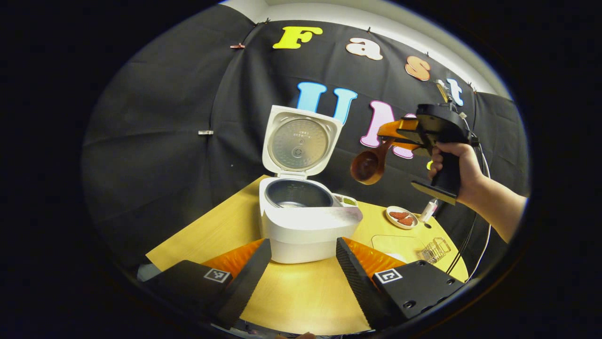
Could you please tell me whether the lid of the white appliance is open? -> Yes, the lid of the white appliance is open.
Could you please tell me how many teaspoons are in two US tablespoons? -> There are six teaspoons in two US tablespoons.
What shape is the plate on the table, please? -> The plate is round.
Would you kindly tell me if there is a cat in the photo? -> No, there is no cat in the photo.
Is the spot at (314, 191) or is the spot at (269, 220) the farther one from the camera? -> The spot at (314, 191)
